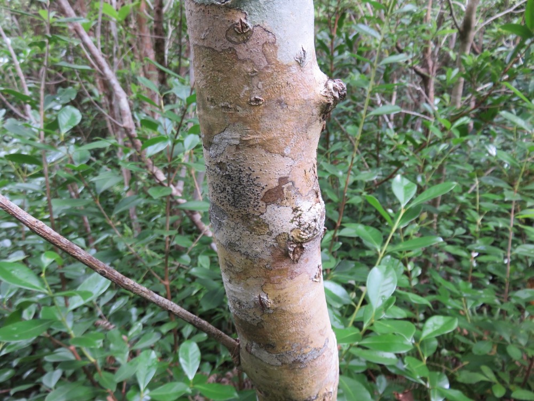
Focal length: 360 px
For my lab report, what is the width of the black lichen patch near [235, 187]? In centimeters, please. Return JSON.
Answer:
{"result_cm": 4.3}
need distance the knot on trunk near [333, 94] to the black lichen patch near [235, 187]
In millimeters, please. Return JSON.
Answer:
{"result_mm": 87}
